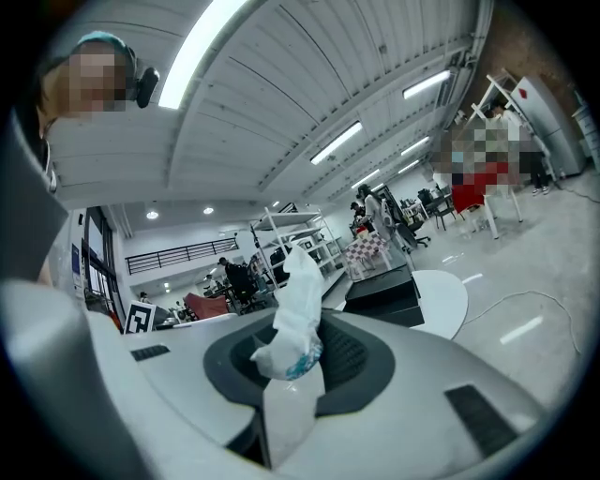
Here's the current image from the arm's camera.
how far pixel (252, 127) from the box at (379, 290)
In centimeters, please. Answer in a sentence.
I get 254 cm.

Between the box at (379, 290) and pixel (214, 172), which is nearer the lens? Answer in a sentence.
That would be the box at (379, 290).

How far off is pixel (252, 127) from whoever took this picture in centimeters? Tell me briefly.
183 cm or so.

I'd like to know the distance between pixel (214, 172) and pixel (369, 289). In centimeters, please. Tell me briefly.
Roughly 297 cm.

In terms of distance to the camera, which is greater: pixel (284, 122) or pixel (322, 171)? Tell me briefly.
pixel (322, 171)

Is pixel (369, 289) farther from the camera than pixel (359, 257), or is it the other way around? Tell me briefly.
pixel (359, 257)

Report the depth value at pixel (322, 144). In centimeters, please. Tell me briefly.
Roughly 287 cm.

